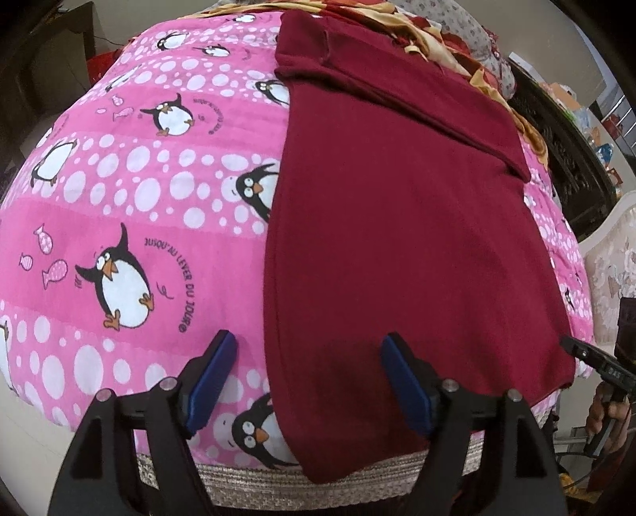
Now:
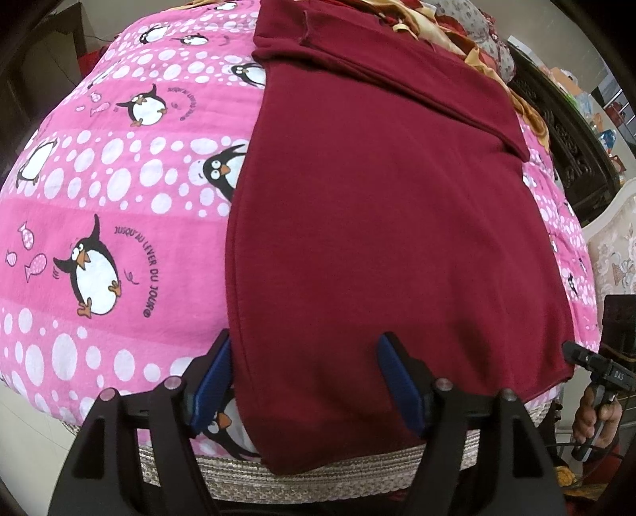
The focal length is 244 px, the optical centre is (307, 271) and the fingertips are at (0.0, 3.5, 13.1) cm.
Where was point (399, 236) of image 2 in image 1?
[416, 257]
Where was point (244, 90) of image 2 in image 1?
[269, 108]
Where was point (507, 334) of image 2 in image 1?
[508, 343]
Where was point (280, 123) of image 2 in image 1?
[307, 145]
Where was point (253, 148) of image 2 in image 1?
[285, 169]
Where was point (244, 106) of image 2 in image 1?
[271, 125]
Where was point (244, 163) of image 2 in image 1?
[277, 184]
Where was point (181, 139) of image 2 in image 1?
[210, 153]
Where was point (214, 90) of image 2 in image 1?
[240, 105]
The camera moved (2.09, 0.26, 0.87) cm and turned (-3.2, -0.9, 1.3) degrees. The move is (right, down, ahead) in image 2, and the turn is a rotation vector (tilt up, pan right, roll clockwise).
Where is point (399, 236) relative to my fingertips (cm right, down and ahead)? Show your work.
Match in image 1: (416, 257)
Lens distortion: too large to triangulate
Depth ≈ 15.0 cm
Right of the camera ≈ 6.0 cm
Down from the camera ≈ -2.3 cm
Offset = (right, down, depth) - fingertips = (6.0, -2.3, 15.0) - (0.0, 3.5, 13.1) = (6.0, -5.8, 1.9) cm
Would the fingertips close on that exact spot? no
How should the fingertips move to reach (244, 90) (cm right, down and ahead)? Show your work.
Match in image 1: (269, 108)
Lens distortion: too large to triangulate
Depth ≈ 16.6 cm
Right of the camera ≈ -5.5 cm
Down from the camera ≈ -16.0 cm
Offset = (right, down, depth) - fingertips = (-5.5, -16.0, 16.6) - (0.0, 3.5, 13.1) = (-5.5, -19.5, 3.5) cm
Would the fingertips close on that exact spot? no
